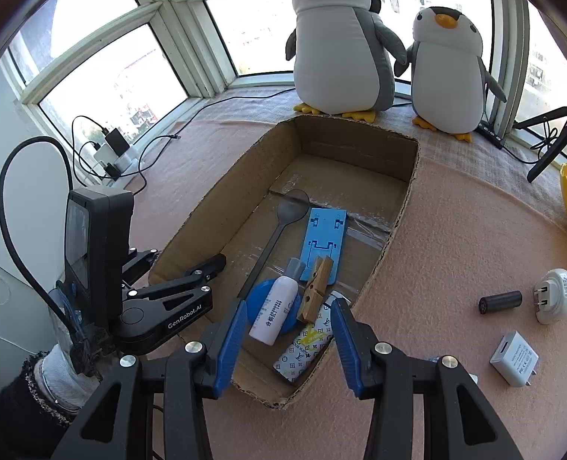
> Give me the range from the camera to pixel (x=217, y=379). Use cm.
6.1 centimeters
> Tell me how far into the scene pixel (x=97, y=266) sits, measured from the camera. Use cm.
9.8 centimeters
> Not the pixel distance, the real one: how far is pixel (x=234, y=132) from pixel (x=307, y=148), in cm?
18.0 centimeters
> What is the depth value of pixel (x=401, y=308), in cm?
17.5 centimeters
